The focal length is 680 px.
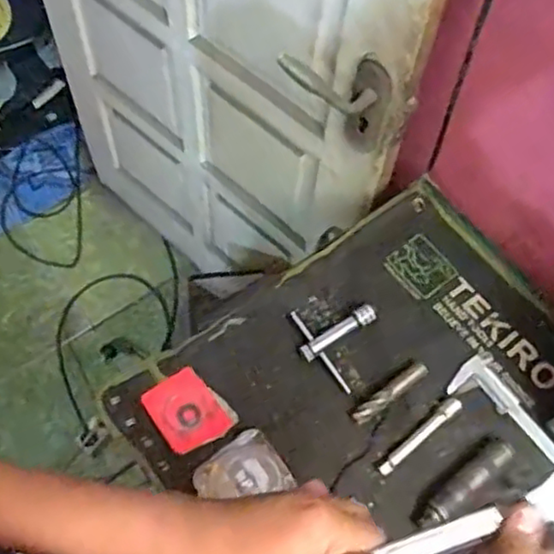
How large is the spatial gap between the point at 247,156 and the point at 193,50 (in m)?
0.220

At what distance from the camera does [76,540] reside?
1.311 ft

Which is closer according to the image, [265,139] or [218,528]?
[218,528]

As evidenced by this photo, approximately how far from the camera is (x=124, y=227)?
168.7cm

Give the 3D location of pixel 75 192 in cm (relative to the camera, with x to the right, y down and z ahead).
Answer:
(-52.8, -22.3, 179.1)

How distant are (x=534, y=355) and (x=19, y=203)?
1.366 metres

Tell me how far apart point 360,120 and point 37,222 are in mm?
1092

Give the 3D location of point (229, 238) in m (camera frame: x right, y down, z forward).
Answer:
(-0.100, -0.080, 1.421)

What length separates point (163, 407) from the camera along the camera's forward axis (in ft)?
2.519

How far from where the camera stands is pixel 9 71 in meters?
1.606

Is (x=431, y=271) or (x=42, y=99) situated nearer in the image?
(x=431, y=271)

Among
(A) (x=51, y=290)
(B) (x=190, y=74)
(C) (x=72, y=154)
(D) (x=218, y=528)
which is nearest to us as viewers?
(D) (x=218, y=528)

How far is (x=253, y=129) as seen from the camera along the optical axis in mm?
1146

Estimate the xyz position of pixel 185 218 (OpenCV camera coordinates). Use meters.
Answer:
(-0.204, -0.130, 1.514)

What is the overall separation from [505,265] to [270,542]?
59.5 centimetres

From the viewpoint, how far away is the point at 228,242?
4.722 ft

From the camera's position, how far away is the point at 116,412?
0.765 m

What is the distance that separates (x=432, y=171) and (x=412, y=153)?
0.060 meters

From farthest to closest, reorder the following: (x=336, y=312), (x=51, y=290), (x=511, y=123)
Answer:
(x=51, y=290), (x=336, y=312), (x=511, y=123)

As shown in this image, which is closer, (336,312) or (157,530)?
(157,530)

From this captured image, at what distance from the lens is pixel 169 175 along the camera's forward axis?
1414 millimetres

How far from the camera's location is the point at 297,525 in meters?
0.402

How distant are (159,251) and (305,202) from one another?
674 mm
